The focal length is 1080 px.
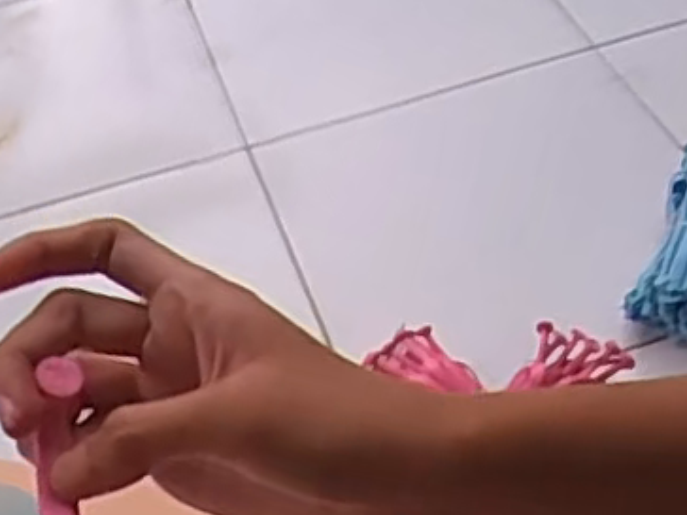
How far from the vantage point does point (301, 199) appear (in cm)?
115.1

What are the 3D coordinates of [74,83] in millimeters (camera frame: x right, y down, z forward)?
(-327, -211, 1343)

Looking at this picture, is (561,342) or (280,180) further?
(280,180)

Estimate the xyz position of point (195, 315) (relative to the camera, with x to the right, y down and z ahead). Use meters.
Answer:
(-0.039, 0.016, 0.289)

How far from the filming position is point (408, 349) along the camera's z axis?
2.732ft

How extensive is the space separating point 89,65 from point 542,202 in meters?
0.57

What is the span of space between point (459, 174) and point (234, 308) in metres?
0.88

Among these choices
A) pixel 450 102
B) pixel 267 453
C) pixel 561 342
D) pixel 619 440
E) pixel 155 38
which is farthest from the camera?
pixel 155 38

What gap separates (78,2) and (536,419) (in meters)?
1.10

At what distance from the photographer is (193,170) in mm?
1118

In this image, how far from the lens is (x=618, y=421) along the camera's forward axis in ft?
1.01

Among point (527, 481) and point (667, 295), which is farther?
point (667, 295)

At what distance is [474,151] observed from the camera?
1135mm

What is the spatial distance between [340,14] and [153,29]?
0.23 m

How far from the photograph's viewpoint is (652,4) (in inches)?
62.28

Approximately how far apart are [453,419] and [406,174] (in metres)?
0.87

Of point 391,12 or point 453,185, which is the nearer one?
point 453,185

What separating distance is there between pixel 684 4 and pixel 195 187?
0.87 metres

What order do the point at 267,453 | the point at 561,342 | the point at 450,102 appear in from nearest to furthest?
the point at 267,453 < the point at 561,342 < the point at 450,102

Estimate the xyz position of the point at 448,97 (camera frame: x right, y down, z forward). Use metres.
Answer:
(0.107, -0.164, 1.108)

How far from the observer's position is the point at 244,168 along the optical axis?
3.654 feet

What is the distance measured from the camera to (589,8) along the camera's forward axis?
1482mm

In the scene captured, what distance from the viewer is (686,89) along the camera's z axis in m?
1.10
